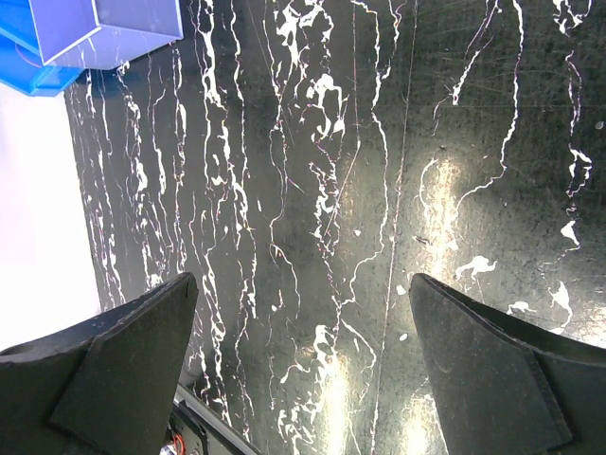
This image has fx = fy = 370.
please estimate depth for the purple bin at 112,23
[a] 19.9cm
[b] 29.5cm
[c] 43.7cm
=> b
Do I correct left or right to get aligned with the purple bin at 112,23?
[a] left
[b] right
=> a
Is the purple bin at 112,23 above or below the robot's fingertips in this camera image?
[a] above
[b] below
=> a
